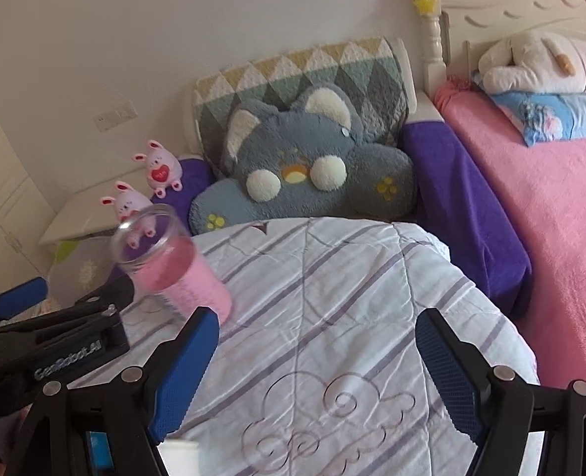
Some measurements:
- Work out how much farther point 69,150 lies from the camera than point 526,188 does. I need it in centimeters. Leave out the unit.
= 77.2
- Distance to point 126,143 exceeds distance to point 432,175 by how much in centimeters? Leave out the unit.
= 63.1
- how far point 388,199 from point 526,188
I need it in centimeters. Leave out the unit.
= 33.7
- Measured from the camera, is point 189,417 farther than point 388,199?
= no
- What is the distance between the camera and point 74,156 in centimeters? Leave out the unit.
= 130.2
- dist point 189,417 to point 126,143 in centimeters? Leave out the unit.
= 135.1
